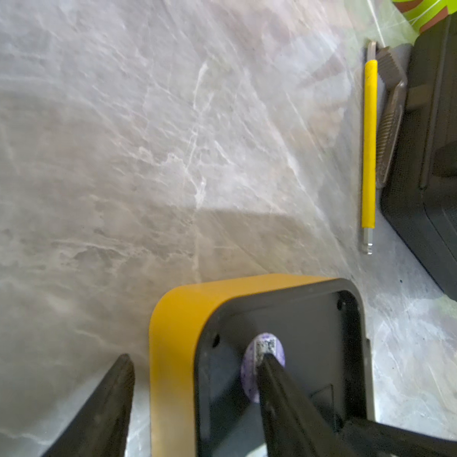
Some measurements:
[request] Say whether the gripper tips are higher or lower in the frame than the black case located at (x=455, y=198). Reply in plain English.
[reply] The gripper tips are lower in the frame.
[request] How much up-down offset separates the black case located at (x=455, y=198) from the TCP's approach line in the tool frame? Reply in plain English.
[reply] It's 0.021m up.
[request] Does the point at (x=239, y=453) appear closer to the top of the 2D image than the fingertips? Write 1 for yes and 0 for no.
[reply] 0.
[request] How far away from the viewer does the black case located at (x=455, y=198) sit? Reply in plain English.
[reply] I'd say 0.184m.
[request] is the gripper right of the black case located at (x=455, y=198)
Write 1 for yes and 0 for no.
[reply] 0
